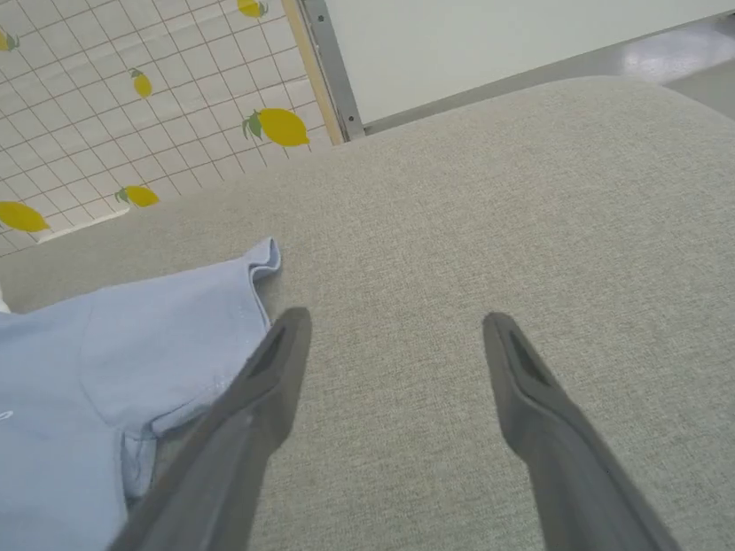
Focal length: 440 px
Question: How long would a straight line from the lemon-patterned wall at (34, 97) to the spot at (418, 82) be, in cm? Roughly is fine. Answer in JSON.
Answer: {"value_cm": 78}

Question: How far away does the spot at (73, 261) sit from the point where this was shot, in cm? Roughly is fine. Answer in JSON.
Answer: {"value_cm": 36}

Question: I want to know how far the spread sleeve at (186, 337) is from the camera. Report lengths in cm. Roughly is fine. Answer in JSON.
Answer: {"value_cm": 25}

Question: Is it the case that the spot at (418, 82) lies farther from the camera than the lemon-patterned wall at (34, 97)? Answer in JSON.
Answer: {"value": true}

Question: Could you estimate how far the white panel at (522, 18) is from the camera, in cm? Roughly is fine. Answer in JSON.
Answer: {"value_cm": 98}

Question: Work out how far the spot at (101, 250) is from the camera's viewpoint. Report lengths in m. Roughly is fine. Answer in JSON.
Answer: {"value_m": 0.36}

